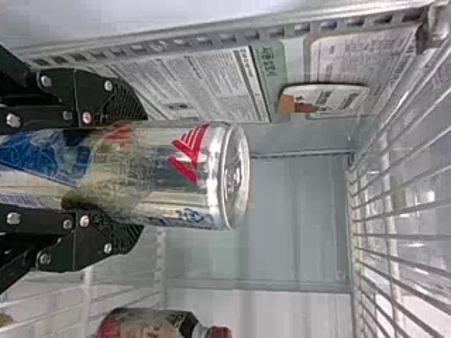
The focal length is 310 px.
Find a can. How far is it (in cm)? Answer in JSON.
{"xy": [159, 172], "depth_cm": 12.7}
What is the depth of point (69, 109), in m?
0.126
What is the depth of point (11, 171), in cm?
14.4
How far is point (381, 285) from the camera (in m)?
0.290
